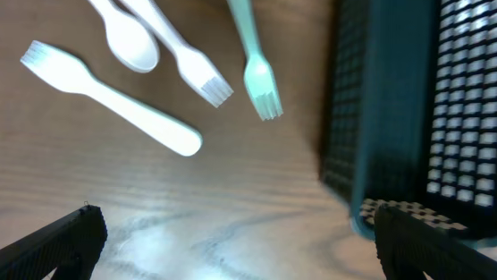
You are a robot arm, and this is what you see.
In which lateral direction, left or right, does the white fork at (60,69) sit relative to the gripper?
left
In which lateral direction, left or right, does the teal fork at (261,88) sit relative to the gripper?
right
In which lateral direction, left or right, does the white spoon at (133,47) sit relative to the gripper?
left
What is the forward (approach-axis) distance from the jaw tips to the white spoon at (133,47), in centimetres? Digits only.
17.6
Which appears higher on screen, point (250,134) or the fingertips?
point (250,134)
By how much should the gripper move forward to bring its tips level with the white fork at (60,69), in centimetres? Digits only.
15.8
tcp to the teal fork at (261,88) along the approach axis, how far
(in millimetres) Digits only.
182
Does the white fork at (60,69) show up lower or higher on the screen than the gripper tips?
higher
